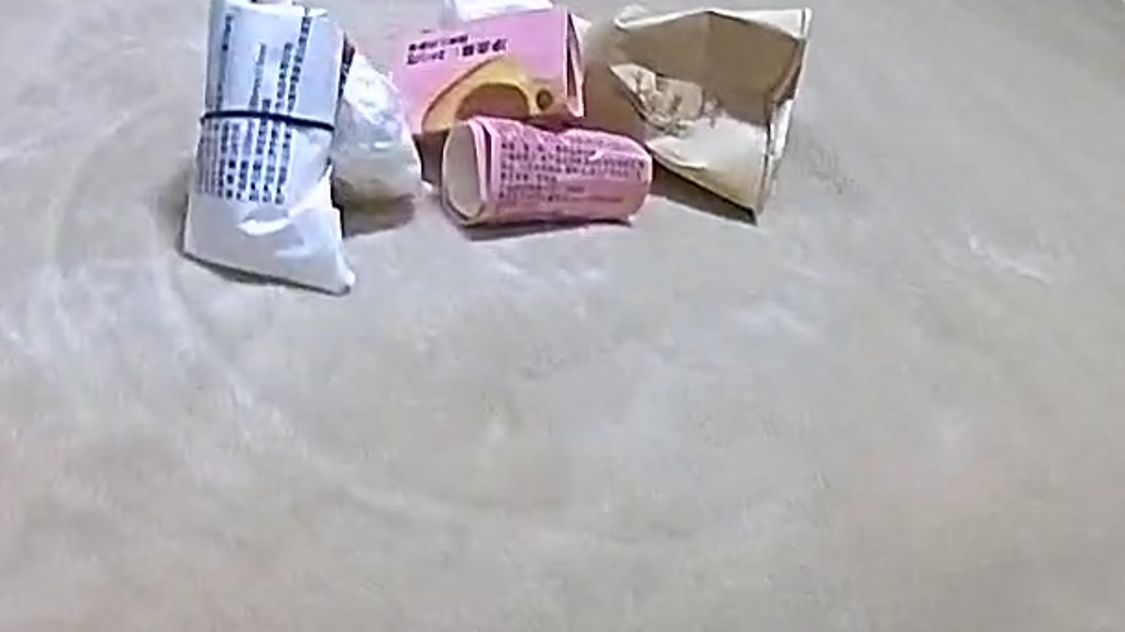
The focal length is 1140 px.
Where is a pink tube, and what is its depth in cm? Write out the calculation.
Location: (551, 174)
Edges: (436, 173), (651, 173)
Span in pixels = 651 − 436 = 215 px
Actual span ≈ 7.0 cm
Distance from the camera = focal length × actual span / span in pixels = 1140 × 7.0 / 215 = 37.1 cm
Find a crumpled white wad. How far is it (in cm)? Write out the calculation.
Location: (381, 141)
Edges: (377, 67), (377, 204)
Span in pixels = 204 − 67 = 137 px
Actual span ≈ 4.1 cm
Distance from the camera = focal length × actual span / span in pixels = 1140 × 4.1 / 137 = 34.1 cm
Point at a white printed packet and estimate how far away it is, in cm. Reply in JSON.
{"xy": [270, 146], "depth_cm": 28.7}
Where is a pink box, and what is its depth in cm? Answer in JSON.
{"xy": [495, 67], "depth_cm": 36.1}
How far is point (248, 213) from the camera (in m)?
0.287
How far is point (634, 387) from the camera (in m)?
0.305
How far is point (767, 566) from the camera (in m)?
0.272
